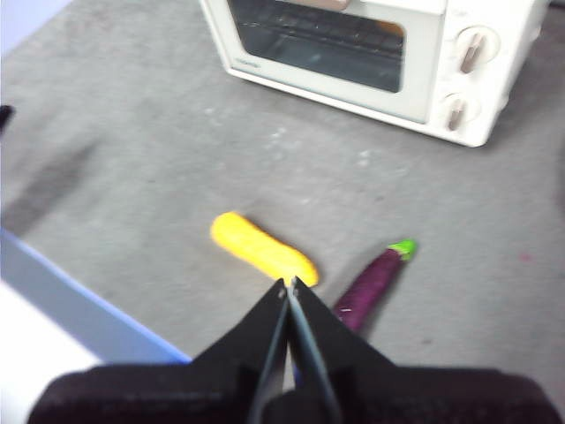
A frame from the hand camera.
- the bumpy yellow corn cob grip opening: 3.4 cm
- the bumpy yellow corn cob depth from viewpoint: 42.9 cm
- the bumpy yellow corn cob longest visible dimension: 13.3 cm
